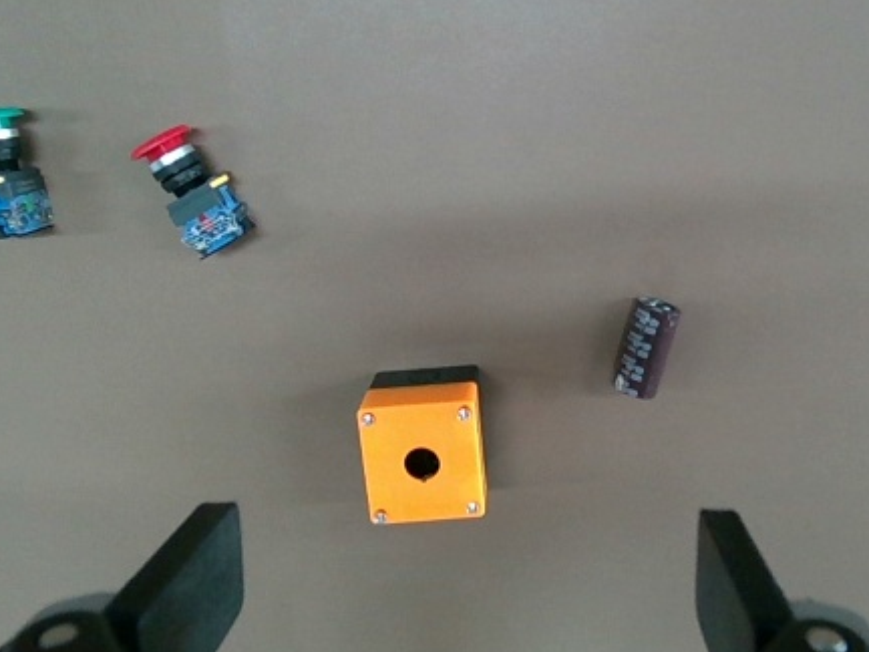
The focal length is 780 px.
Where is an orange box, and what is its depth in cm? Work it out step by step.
Position in the image: (417, 413)
Endpoints: (416, 371), (427, 520)
Apparent size = √((427 − 416)² + (520 − 371)²) = 149 px
Real size ≈ 9.4 cm
Distance from the camera = focal length × real size / apparent size = 780 × 9.4 / 149 = 49.2 cm
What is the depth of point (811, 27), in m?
0.49
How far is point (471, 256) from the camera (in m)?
0.51
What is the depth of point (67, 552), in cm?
55.3
